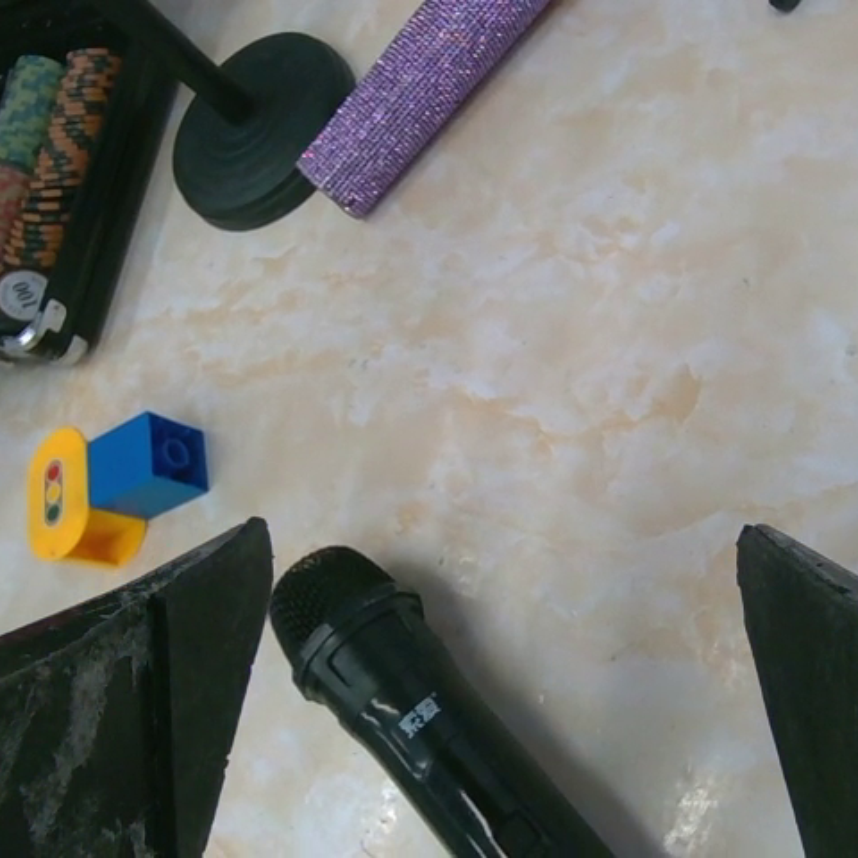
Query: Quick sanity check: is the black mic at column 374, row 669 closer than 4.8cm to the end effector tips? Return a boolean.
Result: false
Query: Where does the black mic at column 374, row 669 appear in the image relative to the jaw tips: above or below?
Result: below
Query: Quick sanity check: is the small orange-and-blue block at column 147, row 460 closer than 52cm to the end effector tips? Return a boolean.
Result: true
